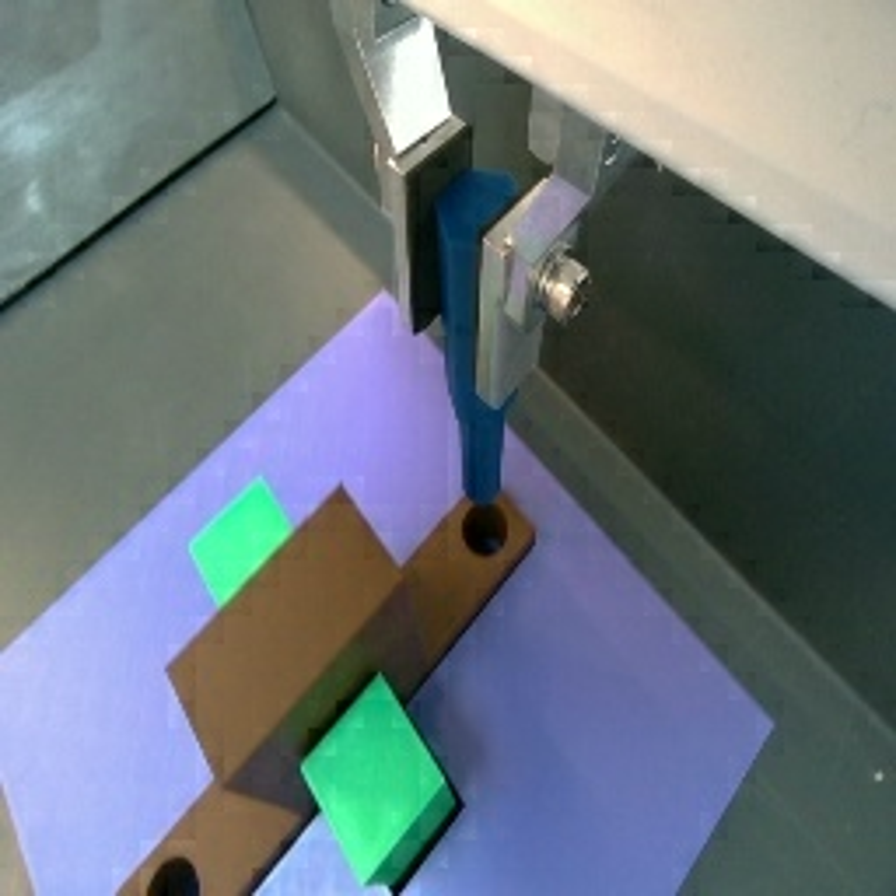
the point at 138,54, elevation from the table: 2 inches
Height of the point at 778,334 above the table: 4 inches
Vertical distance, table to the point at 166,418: 0 inches
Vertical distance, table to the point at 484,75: 4 inches
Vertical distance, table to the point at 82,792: 2 inches
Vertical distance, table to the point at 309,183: 0 inches
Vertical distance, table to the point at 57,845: 2 inches
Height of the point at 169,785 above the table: 2 inches
